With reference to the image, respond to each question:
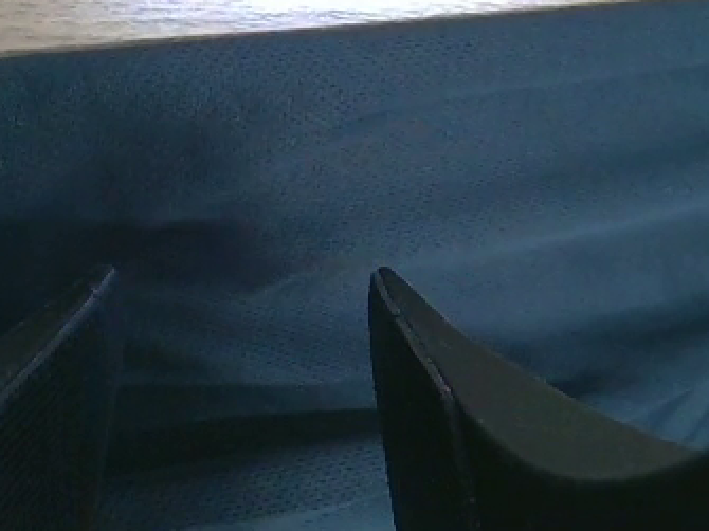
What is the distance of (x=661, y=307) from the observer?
0.244 metres

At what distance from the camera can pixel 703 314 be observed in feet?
0.833

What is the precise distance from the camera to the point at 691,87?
21.8cm

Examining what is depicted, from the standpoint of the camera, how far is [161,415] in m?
0.181

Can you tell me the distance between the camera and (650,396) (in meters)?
0.251

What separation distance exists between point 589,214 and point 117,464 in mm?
130

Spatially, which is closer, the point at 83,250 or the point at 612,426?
the point at 612,426

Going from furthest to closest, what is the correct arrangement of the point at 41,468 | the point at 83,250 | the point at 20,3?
the point at 83,250
the point at 20,3
the point at 41,468

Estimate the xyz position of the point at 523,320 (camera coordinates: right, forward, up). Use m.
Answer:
(0.043, 0.220, -0.014)

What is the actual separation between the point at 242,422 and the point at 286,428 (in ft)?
0.039

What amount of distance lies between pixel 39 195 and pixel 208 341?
5.0 centimetres

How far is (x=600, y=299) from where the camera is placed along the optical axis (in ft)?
0.759

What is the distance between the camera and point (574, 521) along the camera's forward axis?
4.9 centimetres

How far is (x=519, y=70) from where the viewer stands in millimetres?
189

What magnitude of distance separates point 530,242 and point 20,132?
0.127 m

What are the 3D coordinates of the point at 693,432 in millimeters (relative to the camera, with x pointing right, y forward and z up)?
(104, 273, -51)

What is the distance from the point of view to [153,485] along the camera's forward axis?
0.185 meters

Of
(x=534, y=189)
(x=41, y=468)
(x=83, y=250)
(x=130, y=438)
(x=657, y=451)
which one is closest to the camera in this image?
(x=657, y=451)

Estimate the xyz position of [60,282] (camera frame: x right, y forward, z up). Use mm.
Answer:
(-57, 156, -3)

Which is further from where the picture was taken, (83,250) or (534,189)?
(534,189)

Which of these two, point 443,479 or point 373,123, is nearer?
point 443,479
